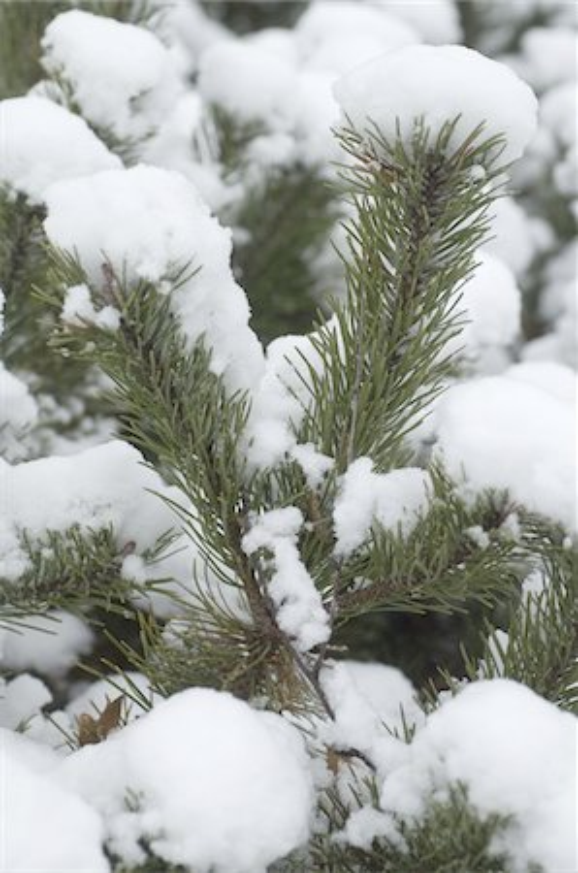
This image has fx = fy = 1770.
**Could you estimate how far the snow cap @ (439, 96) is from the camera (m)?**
0.817 m

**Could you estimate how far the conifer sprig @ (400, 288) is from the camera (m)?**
0.862 m

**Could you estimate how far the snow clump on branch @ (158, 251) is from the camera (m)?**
0.796 m

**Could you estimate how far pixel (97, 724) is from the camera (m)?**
0.894 m

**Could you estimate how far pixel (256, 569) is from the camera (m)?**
0.871 m

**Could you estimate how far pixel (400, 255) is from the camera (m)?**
0.855 m

